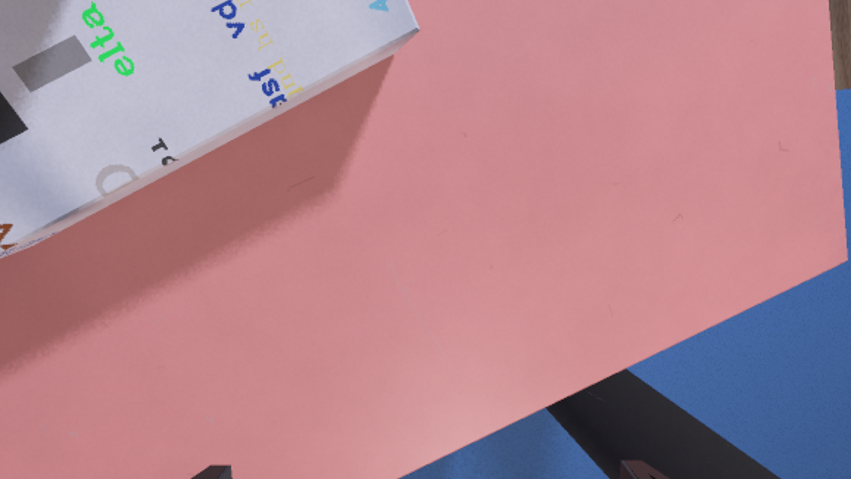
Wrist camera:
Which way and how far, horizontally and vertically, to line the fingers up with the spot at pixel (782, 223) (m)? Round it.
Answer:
0.15 m to the right, then 0.05 m up.
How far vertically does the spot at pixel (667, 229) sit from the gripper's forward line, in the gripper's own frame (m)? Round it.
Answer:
0.05 m up.
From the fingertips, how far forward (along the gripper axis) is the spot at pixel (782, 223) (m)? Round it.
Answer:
0.11 m.
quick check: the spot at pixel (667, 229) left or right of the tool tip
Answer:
Right.
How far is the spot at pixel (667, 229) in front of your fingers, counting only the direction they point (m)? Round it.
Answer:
0.10 m.
